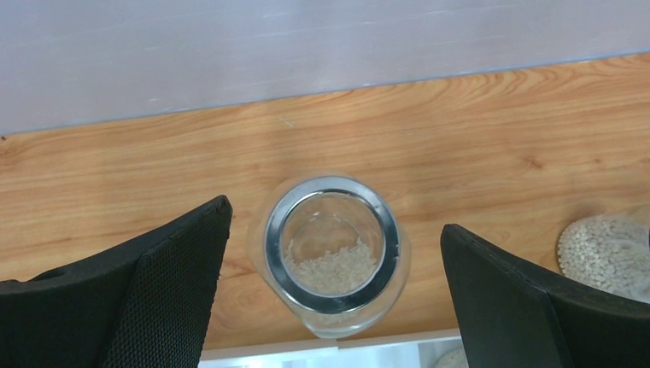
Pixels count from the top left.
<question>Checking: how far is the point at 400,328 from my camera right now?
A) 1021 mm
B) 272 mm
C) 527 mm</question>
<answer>B)</answer>
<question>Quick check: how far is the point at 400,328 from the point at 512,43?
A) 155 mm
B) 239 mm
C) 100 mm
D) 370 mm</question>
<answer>B)</answer>
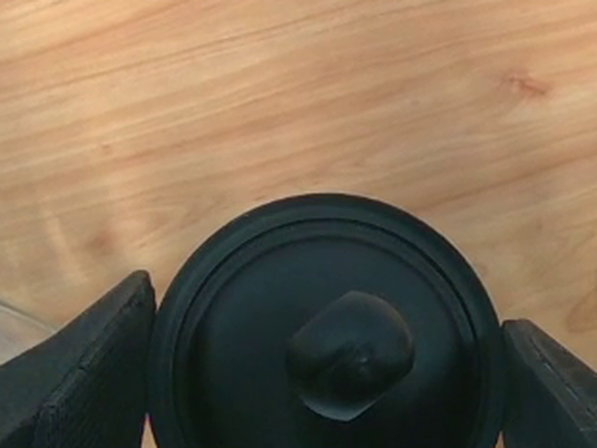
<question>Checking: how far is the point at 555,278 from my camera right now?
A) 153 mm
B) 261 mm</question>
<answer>B)</answer>
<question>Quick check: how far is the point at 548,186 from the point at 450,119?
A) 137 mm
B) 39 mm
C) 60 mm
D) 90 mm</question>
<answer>B)</answer>
